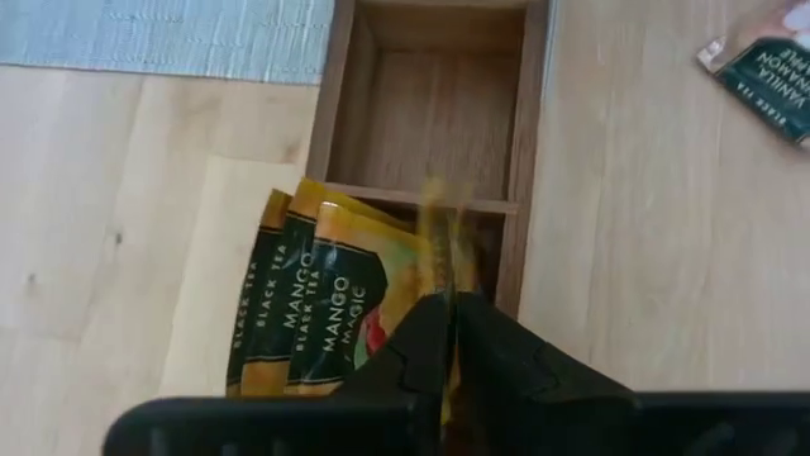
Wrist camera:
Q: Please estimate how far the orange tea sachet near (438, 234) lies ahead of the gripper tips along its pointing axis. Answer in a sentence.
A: Counting only the direction the gripper points, the orange tea sachet near (438, 234) is ahead of the jaw tips by 1.1 inches.
